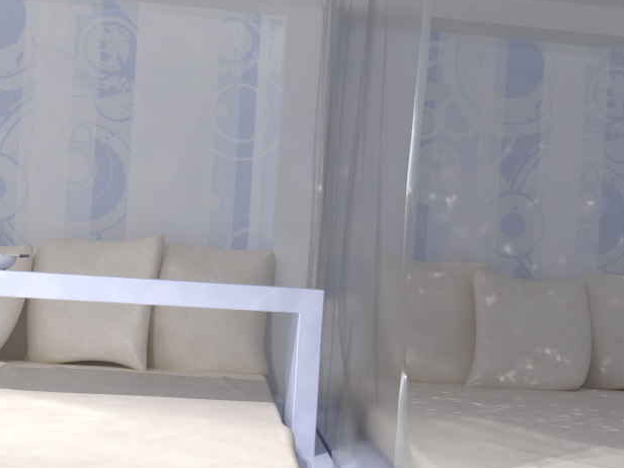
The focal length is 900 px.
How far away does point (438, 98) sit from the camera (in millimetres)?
3927

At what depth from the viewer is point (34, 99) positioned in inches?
148

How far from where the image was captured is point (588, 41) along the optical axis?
3.92 m

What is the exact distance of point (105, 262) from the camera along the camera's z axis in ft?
11.4

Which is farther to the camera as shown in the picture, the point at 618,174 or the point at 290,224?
the point at 618,174

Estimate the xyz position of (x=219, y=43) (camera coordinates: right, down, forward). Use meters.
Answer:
(-0.39, -0.80, 3.85)

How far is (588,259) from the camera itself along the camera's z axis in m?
3.96

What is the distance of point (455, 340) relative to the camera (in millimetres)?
3564

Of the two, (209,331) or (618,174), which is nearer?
(209,331)

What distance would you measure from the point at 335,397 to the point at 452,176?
167 cm

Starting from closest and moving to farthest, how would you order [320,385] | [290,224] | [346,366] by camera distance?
1. [346,366]
2. [320,385]
3. [290,224]

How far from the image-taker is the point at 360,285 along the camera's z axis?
216 centimetres

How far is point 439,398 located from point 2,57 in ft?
7.39

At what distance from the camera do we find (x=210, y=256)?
354cm

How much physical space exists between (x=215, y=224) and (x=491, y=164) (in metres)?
1.23

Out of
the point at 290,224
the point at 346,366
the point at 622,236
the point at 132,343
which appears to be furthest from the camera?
the point at 622,236

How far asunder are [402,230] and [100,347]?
1.96 m

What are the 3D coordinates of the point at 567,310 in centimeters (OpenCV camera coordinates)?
(103, 31, 357)

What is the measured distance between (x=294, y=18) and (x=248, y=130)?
0.50 metres

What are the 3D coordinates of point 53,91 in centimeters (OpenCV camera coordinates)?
(-106, -58, 378)

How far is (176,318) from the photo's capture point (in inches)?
135

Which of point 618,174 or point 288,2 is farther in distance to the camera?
point 618,174

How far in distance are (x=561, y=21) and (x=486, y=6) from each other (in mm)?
327
